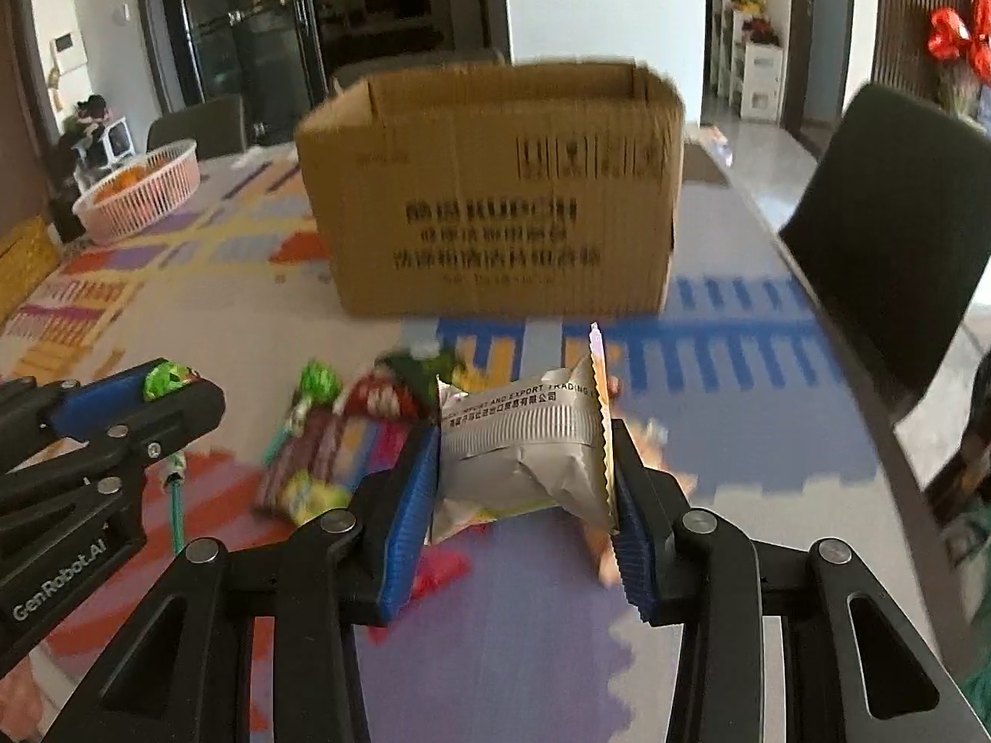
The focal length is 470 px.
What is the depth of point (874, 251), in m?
0.564
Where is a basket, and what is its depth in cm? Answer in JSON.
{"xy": [171, 179], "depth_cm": 57.2}
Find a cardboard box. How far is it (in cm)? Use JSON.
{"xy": [499, 190], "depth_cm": 26.6}
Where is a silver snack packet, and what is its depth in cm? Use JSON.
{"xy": [525, 446], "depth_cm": 9.4}
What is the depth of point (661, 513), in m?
0.074
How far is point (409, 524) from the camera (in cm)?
7.7
